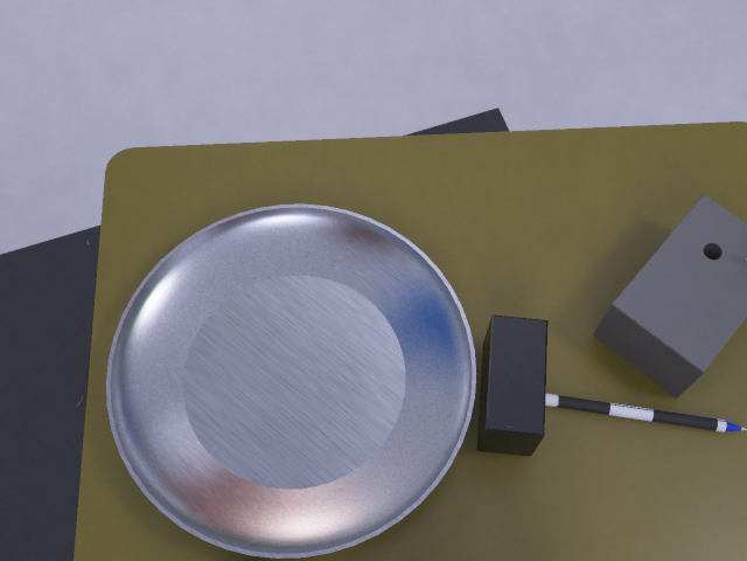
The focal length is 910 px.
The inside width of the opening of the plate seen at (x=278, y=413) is 20.8 centimeters.
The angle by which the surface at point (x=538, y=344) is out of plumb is 90 deg.
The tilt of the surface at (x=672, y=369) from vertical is 0 deg.
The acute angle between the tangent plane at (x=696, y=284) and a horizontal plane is 0 deg.
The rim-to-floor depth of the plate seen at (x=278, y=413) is 1.9 centimeters.
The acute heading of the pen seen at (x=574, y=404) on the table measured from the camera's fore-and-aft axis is 80 deg.
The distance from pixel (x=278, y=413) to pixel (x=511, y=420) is 13.8 centimeters.
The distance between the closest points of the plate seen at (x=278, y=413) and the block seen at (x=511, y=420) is 0.5 centimeters.
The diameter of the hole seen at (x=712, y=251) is 1.1 centimeters.
